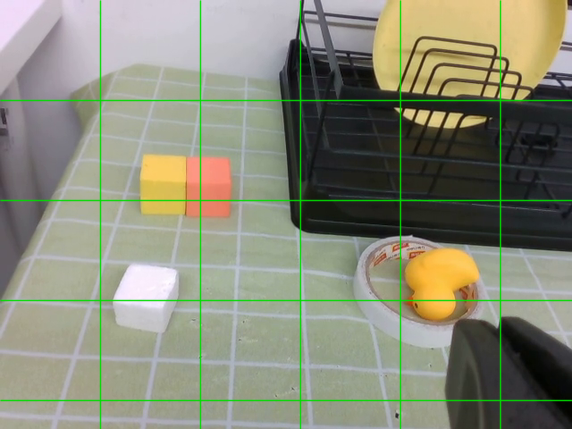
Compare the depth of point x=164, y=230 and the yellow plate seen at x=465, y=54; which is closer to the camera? Point x=164, y=230.
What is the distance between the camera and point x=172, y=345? Approximately 0.360 m.
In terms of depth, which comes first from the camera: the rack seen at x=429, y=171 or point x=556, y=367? Point x=556, y=367.
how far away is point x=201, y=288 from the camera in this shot Approximately 0.402 m.
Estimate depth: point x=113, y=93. Approximately 0.609 m.
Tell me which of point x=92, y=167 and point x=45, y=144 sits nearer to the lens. Point x=92, y=167.
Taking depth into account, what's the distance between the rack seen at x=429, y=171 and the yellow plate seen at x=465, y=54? Approximately 0.136 m.
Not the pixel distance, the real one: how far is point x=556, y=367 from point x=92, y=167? Approximately 0.469 m.
